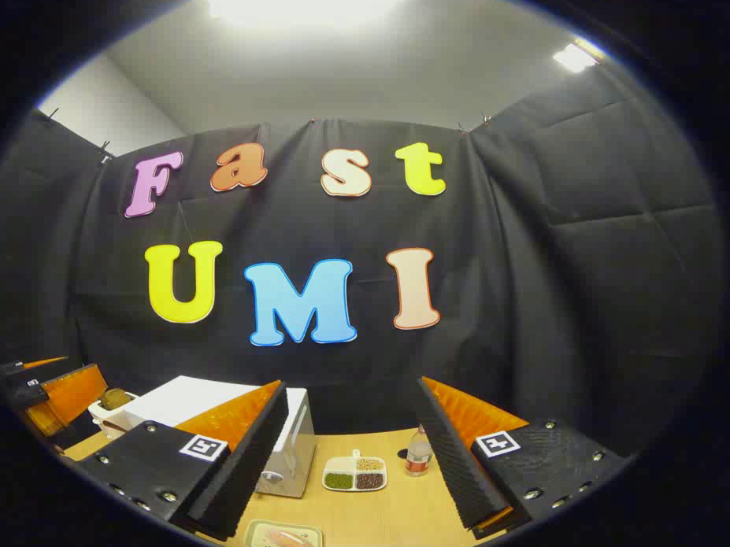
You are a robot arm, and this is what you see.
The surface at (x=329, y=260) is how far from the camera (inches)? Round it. about 30 in
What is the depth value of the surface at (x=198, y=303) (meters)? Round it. about 0.68 m
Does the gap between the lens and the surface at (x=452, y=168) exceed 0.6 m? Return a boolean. true
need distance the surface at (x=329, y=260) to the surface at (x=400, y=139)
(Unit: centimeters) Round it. about 59 cm
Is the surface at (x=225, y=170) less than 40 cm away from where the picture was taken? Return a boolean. false
